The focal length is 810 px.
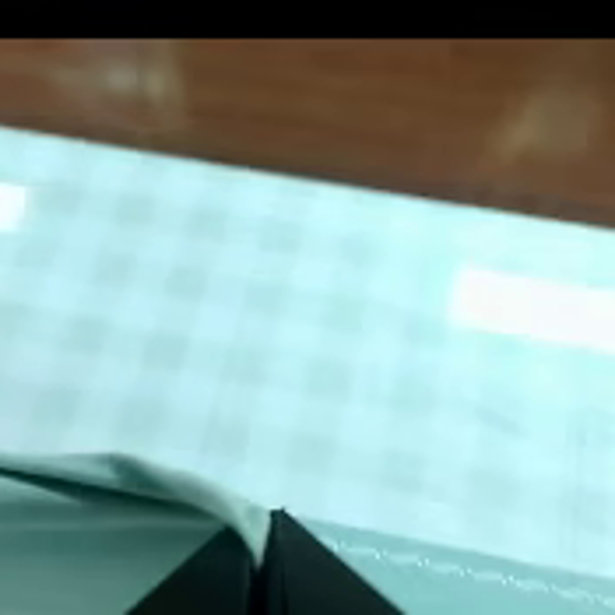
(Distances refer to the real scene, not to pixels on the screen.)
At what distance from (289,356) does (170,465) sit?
15.3 cm

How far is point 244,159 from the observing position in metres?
0.877

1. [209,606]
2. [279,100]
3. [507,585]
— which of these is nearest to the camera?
[209,606]

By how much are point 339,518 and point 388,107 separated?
47.0 cm

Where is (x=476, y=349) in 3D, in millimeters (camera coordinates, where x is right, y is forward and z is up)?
(159, 773, -40)

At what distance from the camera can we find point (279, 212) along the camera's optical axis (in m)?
0.844

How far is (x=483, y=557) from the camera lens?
669 mm

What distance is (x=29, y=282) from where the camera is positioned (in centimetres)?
78.2

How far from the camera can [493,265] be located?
825 mm

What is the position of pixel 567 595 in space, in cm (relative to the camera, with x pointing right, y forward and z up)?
(21.2, 65.7, -23.6)

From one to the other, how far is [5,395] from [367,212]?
0.403m

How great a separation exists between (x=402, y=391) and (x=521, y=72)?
43.4 cm

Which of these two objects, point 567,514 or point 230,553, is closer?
point 230,553

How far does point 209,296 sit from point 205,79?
0.902 ft

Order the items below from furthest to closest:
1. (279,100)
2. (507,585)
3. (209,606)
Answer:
(279,100) > (507,585) > (209,606)

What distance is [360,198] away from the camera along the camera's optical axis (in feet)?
2.817

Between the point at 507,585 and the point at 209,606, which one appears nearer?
the point at 209,606

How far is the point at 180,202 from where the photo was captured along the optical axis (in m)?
0.844

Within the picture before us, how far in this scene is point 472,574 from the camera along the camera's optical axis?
660mm

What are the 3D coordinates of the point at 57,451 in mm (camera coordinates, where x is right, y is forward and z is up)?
(-220, 692, -127)

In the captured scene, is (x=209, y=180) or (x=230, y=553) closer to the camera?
(x=230, y=553)

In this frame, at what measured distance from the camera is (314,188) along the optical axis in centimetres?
86.3

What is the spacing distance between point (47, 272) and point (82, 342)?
0.090m
